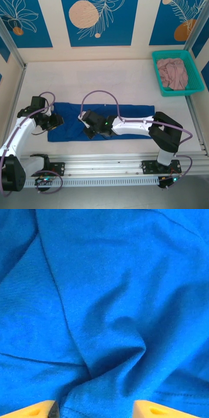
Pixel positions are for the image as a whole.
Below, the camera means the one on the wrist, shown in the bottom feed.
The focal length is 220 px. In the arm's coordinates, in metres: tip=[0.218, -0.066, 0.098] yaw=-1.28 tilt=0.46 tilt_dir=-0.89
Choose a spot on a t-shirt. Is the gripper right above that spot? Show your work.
T-shirt: at (125, 306)
Spot straight below the gripper: (50, 350)
Offset right in the image ≈ 0.060 m
Offset up in the image ≈ 0.028 m
Image right, in the arm's axes = (cos(yaw), sin(yaw)) = (cos(-1.28), sin(-1.28)) = (0.287, -0.958)
Image up, in the arm's axes = (-sin(yaw), cos(yaw)) = (0.958, 0.287)
Move = offset right × image right + offset up × image up = 0.060 × (0.287, -0.958) + 0.028 × (0.958, 0.287) = (0.044, -0.049) m
Goal = tip + move = (0.218, -0.066) + (0.044, -0.049) = (0.262, -0.115) m
Distance to move = √(0.044² + (-0.049)²) = 0.066 m
Lined up (within 0.02 m)? 0.066 ≥ 0.02, so no
